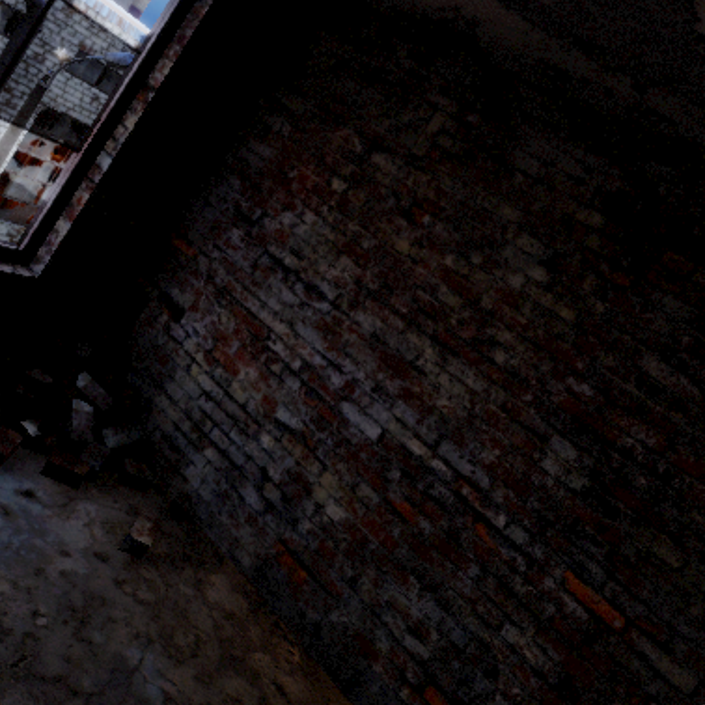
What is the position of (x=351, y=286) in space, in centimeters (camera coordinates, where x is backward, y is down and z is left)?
(-346, -41, 0)

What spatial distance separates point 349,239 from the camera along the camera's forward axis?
3.48 meters

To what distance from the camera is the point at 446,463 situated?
3.18m

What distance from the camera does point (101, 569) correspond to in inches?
121

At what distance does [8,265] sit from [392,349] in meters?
2.25

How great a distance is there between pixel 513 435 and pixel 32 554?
7.49ft

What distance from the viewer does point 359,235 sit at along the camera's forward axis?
3.46m

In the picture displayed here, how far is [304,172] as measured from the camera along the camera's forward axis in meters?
3.64

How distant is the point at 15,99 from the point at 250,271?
75.5 feet

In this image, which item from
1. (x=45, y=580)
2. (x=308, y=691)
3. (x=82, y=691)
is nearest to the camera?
(x=82, y=691)

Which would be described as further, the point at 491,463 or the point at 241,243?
the point at 241,243

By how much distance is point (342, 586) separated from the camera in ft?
11.1

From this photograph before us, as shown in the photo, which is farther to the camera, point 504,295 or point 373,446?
point 373,446

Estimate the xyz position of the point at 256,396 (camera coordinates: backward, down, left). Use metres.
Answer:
(-3.69, 0.23, 0.57)

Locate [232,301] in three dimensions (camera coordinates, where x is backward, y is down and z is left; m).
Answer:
(-3.81, -0.35, 0.76)

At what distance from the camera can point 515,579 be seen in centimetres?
302

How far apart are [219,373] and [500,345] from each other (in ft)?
5.76

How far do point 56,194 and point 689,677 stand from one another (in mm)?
3911

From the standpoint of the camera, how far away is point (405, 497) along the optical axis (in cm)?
327

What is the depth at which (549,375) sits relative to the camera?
2982 mm

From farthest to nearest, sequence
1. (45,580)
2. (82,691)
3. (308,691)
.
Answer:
(308,691) → (45,580) → (82,691)

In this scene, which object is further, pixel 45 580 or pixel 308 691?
pixel 308 691

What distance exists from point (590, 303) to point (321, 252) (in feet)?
5.08
